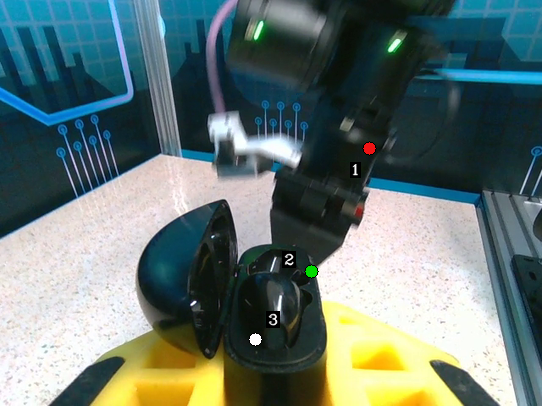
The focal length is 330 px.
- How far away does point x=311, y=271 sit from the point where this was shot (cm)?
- 8.2 cm.
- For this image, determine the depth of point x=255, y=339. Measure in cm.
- 6.0 cm.
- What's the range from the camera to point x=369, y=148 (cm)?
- 22.7 cm.
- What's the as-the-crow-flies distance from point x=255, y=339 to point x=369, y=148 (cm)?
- 19.2 cm.
